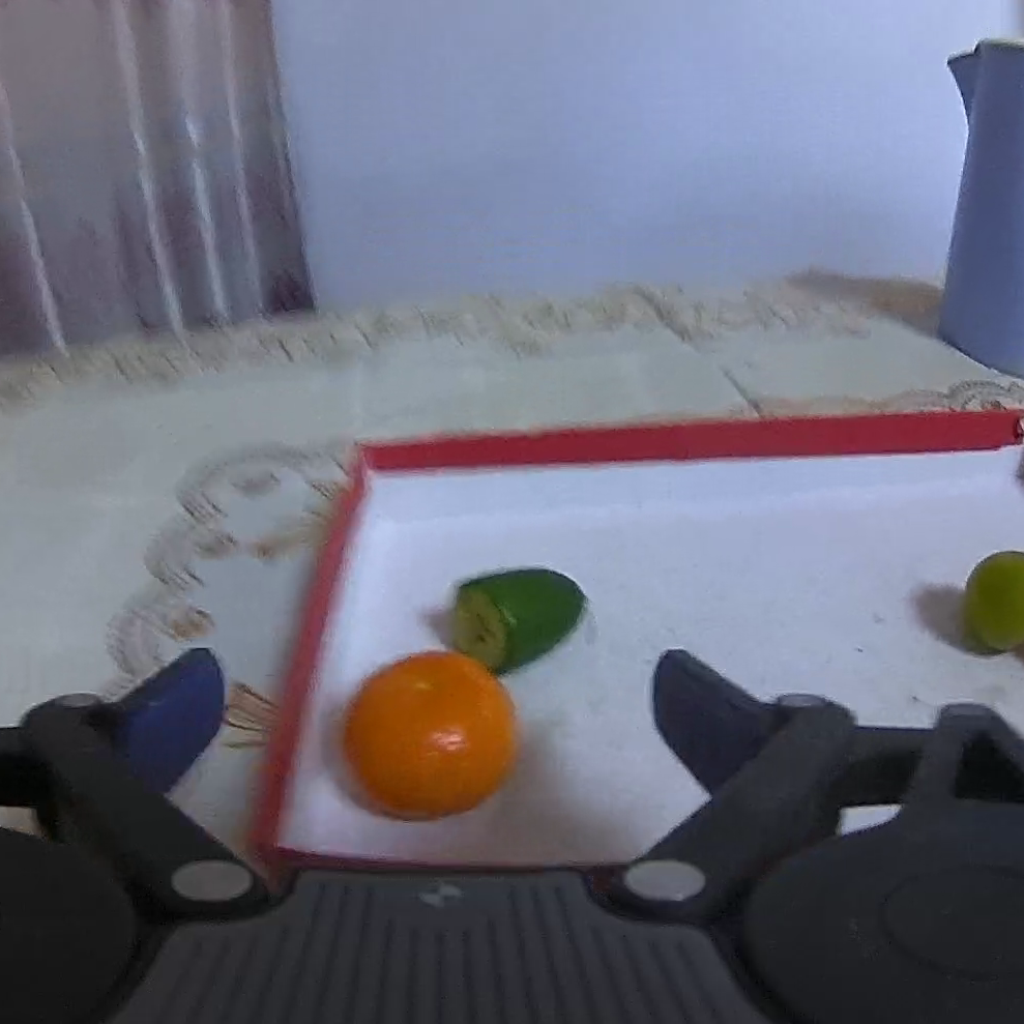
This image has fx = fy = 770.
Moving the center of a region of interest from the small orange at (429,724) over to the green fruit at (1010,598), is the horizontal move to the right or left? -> right
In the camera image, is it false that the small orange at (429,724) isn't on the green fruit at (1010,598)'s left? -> yes
